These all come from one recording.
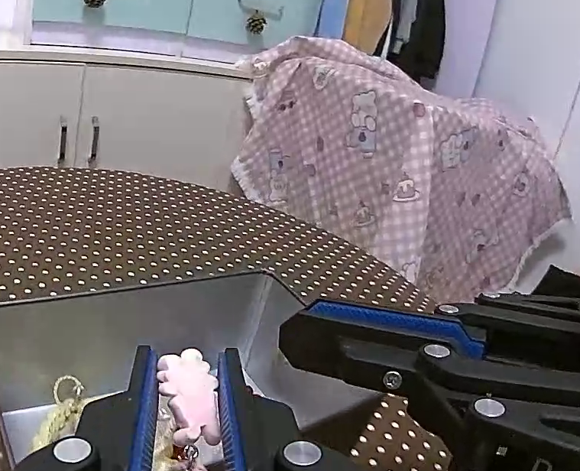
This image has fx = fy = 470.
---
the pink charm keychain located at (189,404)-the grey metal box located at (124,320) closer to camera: the pink charm keychain
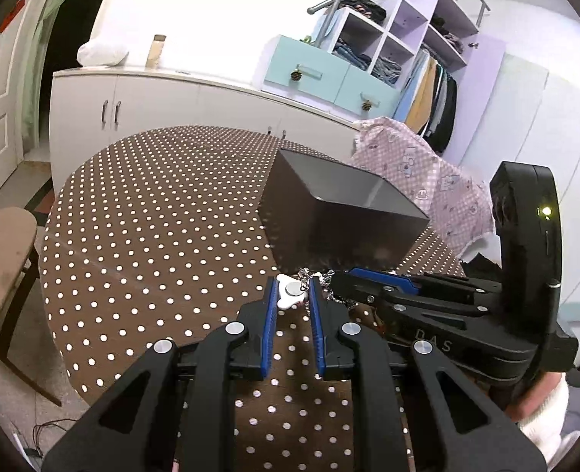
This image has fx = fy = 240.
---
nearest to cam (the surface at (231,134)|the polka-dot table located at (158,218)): the polka-dot table located at (158,218)
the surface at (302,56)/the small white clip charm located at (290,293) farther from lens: the surface at (302,56)
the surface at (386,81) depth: 103.9 cm
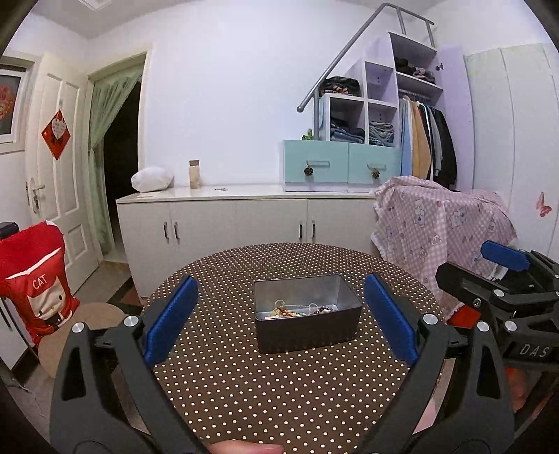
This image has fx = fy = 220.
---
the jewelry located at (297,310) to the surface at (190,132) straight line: 149.2 cm
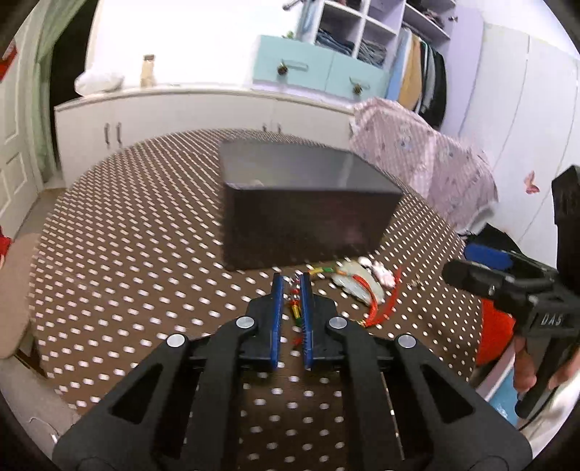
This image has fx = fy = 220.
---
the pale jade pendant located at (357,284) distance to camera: 15.8 cm
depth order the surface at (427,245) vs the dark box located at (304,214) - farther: the surface at (427,245)
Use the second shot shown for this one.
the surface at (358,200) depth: 16.4 cm
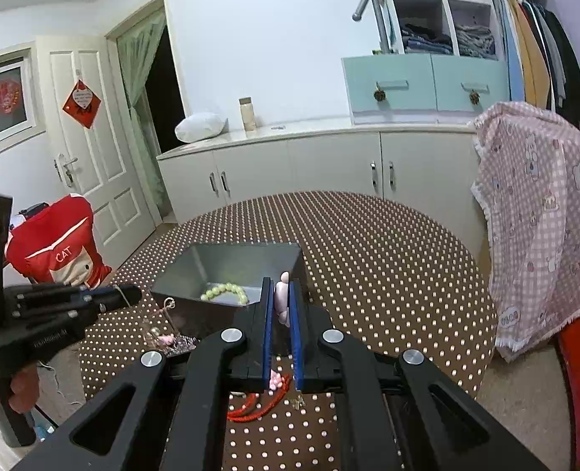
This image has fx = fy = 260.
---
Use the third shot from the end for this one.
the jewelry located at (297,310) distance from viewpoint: 34.0 cm
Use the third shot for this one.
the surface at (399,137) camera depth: 114.9 cm
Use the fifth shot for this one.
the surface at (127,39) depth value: 146.1 cm
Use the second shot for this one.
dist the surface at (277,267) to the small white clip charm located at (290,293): 6.2 cm
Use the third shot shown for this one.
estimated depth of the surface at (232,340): 27.2 cm
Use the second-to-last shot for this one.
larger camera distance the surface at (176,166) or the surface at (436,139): the surface at (436,139)
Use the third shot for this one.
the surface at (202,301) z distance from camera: 35.8 cm
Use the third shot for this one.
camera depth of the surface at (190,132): 141.2 cm
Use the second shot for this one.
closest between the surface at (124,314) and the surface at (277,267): the surface at (124,314)
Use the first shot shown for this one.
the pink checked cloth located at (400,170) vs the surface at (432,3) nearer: the pink checked cloth located at (400,170)
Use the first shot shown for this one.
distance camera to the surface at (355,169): 96.2 cm
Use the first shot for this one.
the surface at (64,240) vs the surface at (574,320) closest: the surface at (574,320)
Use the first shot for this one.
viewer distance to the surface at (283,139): 112.6 cm
